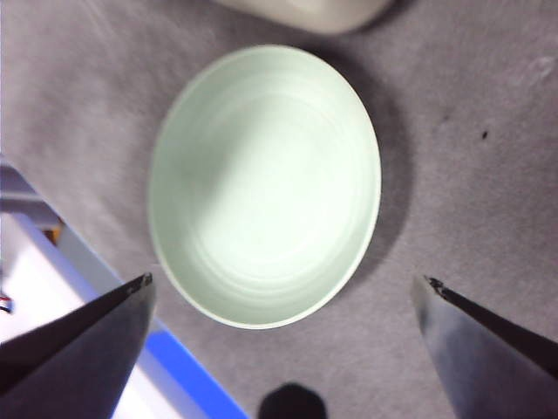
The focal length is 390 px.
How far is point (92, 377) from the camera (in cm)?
9.4
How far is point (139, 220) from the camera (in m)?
0.373
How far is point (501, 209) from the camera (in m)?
0.217
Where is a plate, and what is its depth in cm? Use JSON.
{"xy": [261, 183], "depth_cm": 29.5}
